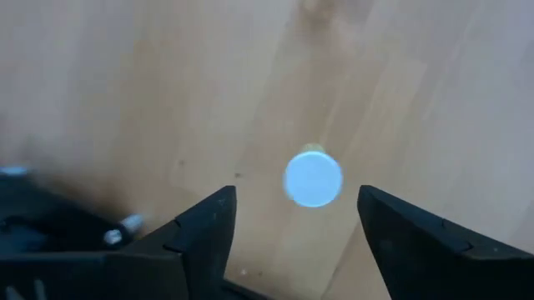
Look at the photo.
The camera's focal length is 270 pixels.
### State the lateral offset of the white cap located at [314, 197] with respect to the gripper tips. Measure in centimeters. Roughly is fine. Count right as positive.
1

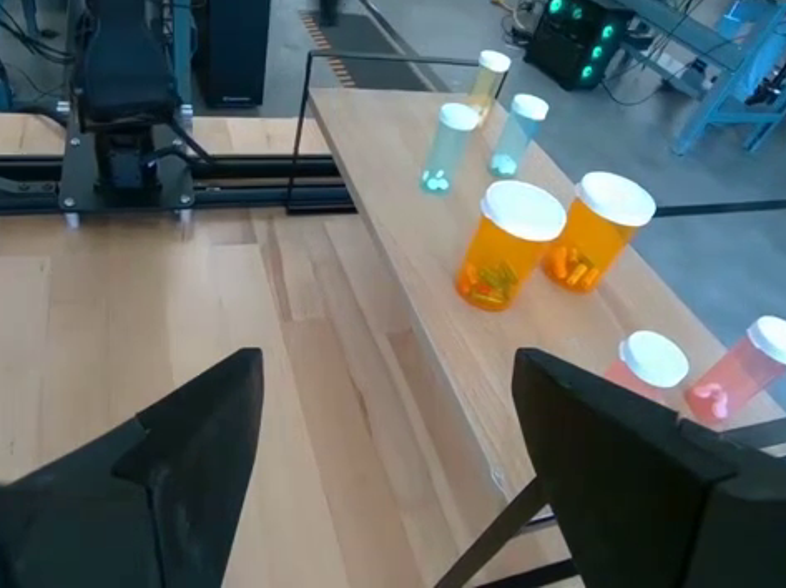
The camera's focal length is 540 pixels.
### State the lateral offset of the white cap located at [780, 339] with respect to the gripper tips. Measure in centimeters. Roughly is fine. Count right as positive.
20

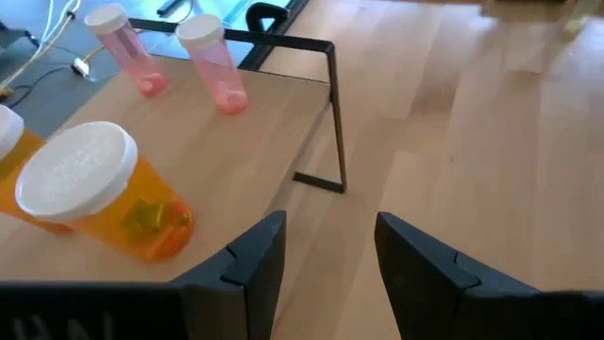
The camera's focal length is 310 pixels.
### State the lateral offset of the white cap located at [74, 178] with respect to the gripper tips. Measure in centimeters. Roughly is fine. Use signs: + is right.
-11

